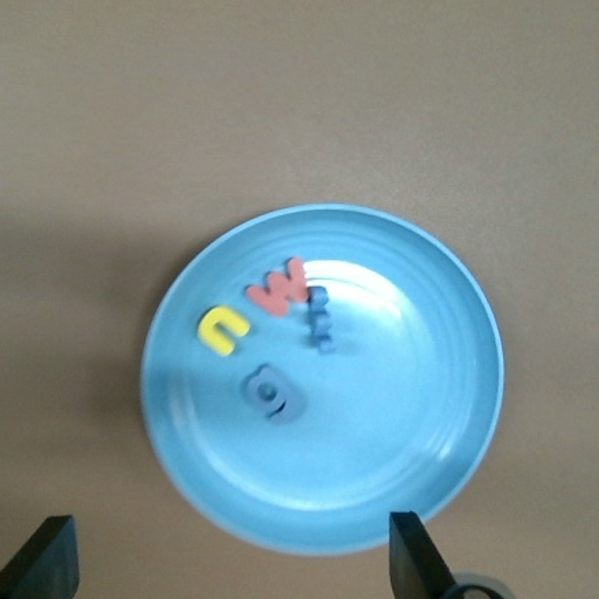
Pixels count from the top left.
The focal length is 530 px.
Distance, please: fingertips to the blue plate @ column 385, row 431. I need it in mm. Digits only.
169
